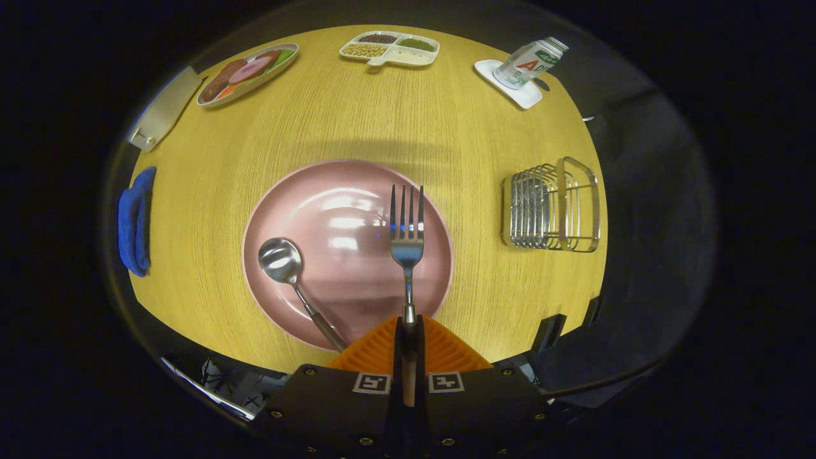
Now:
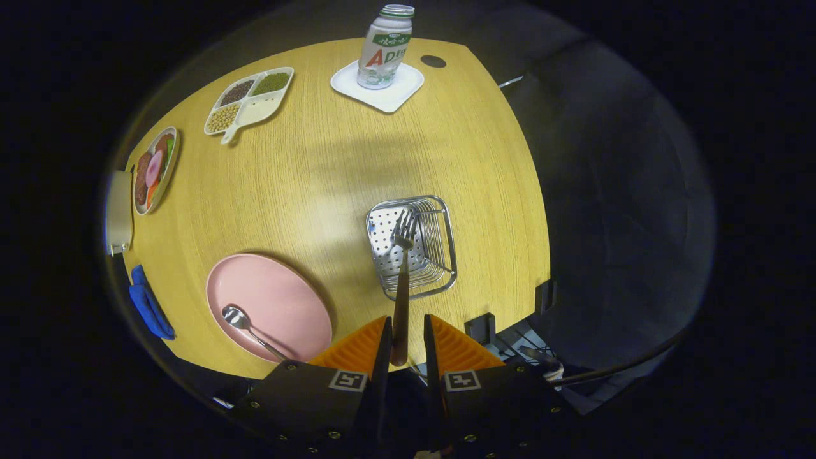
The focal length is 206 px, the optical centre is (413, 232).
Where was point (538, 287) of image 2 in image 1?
[591, 300]
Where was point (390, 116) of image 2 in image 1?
[521, 112]
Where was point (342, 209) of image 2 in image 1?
[483, 165]
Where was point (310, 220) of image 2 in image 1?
[451, 164]
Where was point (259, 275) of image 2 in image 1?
[363, 200]
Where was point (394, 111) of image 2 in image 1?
[525, 109]
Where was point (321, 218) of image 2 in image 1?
[463, 166]
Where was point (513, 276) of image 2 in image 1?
[582, 281]
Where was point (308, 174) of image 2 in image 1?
[456, 124]
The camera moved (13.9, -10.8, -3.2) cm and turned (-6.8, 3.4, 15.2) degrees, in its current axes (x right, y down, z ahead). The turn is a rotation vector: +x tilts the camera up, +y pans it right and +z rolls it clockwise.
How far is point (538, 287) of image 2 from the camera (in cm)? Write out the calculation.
Match in image 1: (591, 300)
Lens distortion: too large to triangulate
Depth by eye ≈ 36.8 cm
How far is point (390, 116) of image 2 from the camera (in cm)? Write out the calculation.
Match in image 1: (521, 112)
Lens distortion: too large to triangulate
Depth by eye ≈ 27.3 cm
